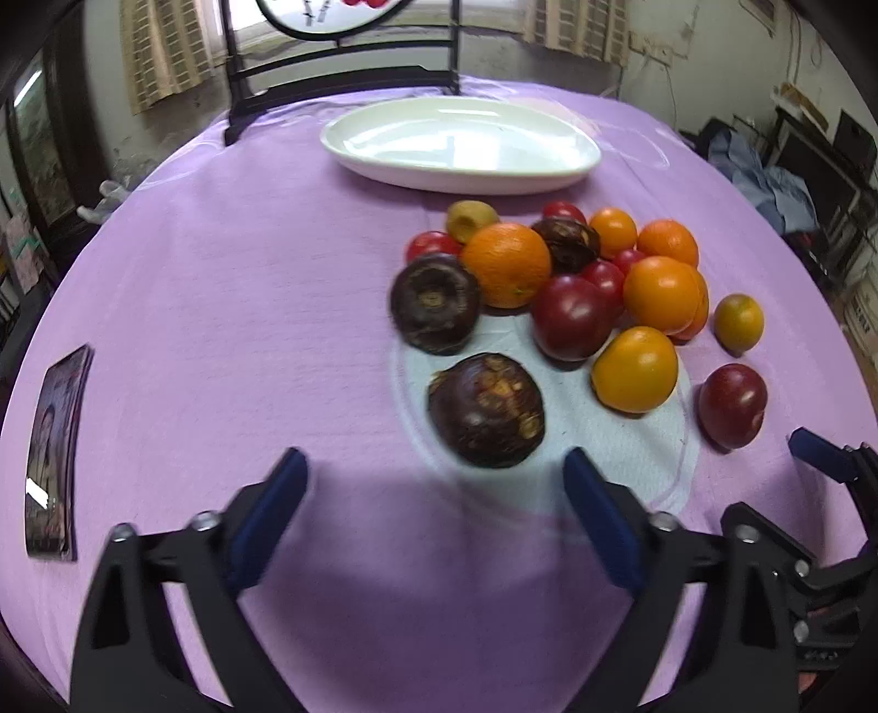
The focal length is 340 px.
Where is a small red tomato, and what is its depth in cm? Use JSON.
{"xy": [559, 209], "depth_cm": 19.1}
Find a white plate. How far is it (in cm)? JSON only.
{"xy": [446, 145], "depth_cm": 28.1}
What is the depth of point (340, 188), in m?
0.238
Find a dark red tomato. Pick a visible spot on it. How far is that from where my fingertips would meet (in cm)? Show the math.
Where the fingertips would meet: pixel (433, 449), depth ~ 13.1 cm
Dark red tomato: pixel (434, 241), depth ~ 15.9 cm
Ahead = object depth - fingertip depth = 15.9 - 13.1 = 2.8 cm
Right of the fingertips ~ 0.0 cm
Down from the fingertips ~ -9.4 cm
Total distance = sqrt(ahead**2 + right**2 + down**2) = sqrt(2.8**2 + 0.0**2 + (-9.4)**2) = 9.8 cm
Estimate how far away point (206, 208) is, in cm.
23.4
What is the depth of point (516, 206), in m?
0.224
